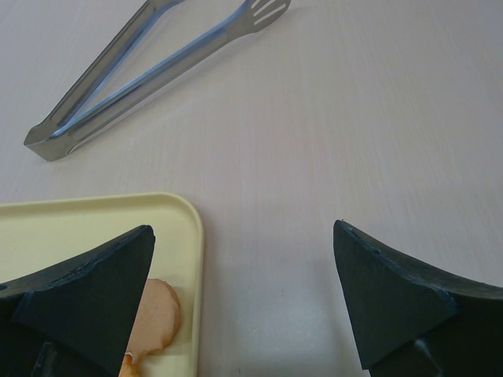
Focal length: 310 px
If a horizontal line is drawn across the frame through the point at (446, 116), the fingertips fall below it.
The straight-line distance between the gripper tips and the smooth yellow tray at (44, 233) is 6.3in.
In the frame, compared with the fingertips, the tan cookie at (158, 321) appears lower.
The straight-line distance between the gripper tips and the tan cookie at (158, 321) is 2.7in.
